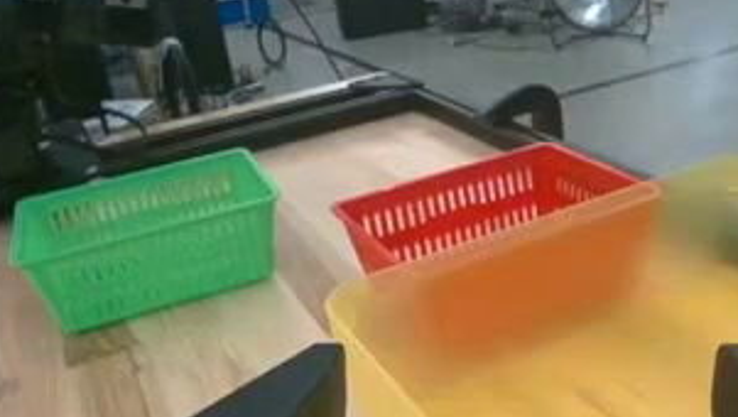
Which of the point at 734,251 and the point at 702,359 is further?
the point at 734,251

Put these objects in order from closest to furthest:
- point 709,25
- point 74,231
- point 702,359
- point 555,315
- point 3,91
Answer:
point 702,359
point 555,315
point 74,231
point 3,91
point 709,25

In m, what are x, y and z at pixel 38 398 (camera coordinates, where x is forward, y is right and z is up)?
(0.432, -0.171, -0.100)

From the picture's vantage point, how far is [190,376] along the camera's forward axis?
0.427m

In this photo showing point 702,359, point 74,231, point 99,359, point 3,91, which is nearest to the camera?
point 702,359

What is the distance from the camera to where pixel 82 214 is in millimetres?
560

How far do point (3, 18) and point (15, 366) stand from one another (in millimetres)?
203

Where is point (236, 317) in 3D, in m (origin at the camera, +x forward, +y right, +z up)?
(0.477, -0.076, -0.064)

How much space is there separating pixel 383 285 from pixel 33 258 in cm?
24.8

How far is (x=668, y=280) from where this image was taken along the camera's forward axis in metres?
0.419

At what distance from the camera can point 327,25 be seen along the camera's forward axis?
16.369 feet

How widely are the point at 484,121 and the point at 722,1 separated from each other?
4.485m

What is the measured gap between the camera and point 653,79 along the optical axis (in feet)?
11.815

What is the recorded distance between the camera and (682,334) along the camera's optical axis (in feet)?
1.266

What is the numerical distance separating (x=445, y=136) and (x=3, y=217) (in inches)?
14.86

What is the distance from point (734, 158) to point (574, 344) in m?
0.135

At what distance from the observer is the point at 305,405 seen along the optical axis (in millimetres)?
86

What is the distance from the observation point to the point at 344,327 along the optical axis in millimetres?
318

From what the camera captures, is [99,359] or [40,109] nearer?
[99,359]

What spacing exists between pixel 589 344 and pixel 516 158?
14.7 centimetres

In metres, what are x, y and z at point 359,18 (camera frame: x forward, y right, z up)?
(4.926, -0.044, 1.154)

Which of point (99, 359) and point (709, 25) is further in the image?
point (709, 25)

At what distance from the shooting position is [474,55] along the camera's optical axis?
14.574ft
